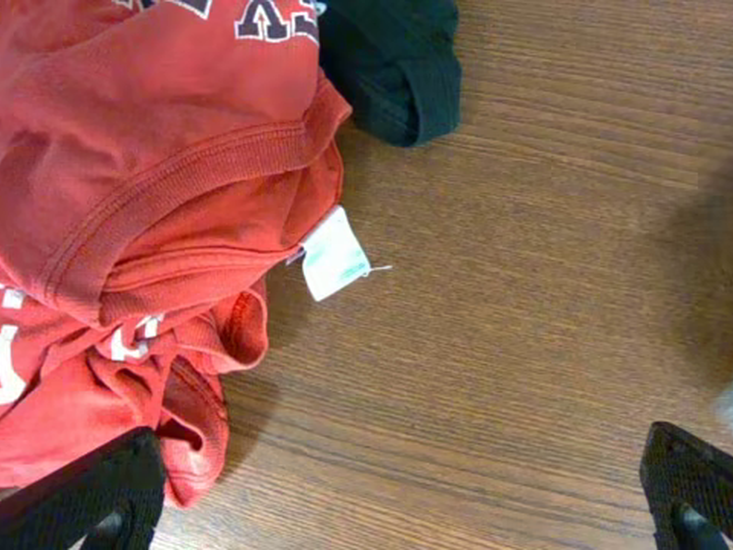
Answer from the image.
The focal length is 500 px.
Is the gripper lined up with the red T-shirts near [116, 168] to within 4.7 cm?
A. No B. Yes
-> A
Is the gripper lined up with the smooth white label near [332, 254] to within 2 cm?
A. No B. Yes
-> A
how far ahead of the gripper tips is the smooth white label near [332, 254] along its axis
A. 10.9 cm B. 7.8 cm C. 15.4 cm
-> C
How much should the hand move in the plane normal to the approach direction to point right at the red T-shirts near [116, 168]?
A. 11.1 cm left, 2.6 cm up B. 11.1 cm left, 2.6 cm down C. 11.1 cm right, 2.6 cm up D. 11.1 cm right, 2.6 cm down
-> A
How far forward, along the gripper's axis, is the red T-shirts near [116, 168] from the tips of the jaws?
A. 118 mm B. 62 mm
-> A
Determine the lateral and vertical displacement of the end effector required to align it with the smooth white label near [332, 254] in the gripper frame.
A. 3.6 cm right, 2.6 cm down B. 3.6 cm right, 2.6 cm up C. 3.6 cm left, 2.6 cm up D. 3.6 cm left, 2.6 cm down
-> D
